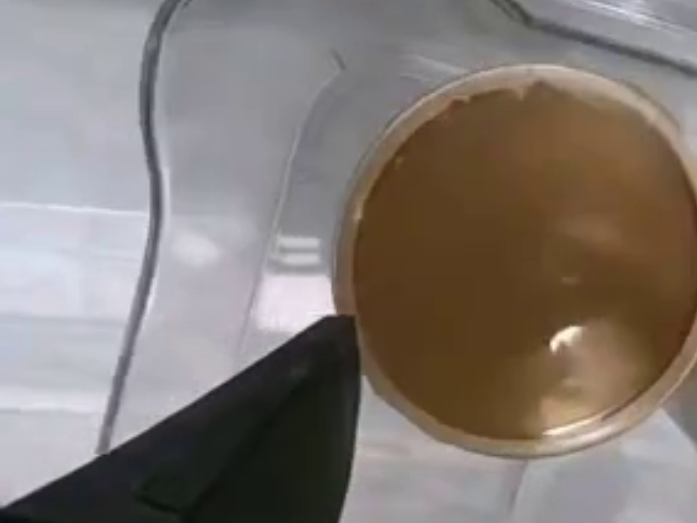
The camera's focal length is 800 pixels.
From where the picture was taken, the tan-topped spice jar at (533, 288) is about 116 mm away.
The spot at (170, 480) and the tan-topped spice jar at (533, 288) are 67 mm apart.
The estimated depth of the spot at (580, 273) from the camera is 115 mm.
